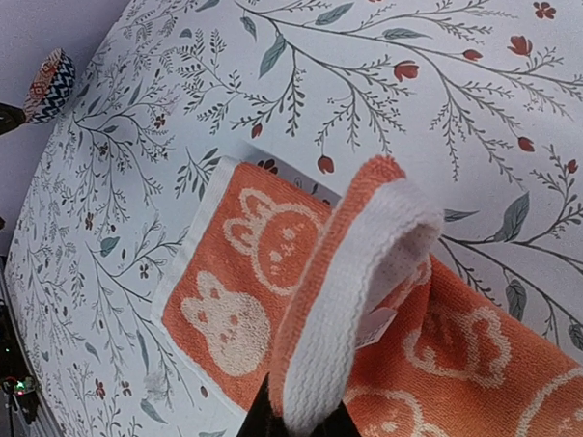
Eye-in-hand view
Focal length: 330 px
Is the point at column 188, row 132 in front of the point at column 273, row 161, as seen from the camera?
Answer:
No
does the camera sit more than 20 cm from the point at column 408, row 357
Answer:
No
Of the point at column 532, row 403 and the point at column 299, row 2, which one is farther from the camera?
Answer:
The point at column 299, row 2
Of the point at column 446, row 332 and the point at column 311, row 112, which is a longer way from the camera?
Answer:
The point at column 311, row 112
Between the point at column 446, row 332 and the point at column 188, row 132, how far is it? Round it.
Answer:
Roughly 22 cm
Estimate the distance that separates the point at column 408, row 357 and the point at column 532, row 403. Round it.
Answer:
Roughly 6 cm
